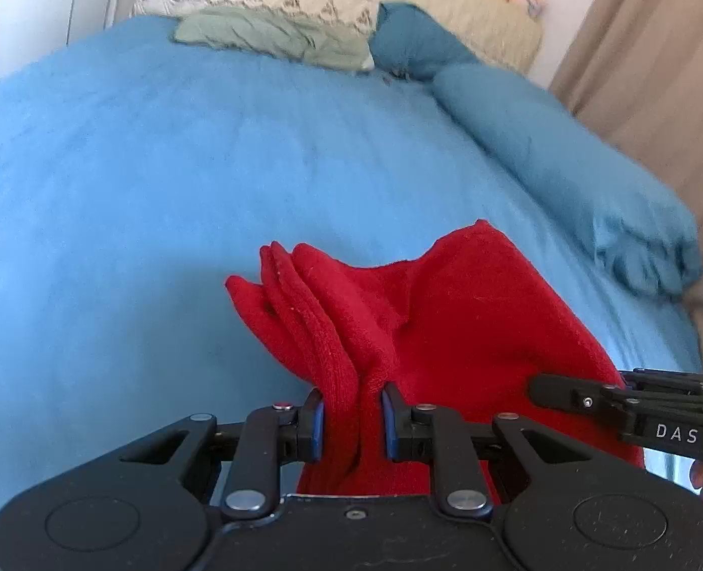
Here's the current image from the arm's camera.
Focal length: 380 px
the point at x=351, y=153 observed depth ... 22.4 inches
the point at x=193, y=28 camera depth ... 34.2 inches
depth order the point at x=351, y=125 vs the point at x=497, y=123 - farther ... the point at x=497, y=123
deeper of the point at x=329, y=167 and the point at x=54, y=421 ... the point at x=329, y=167
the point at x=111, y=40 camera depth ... 27.0 inches
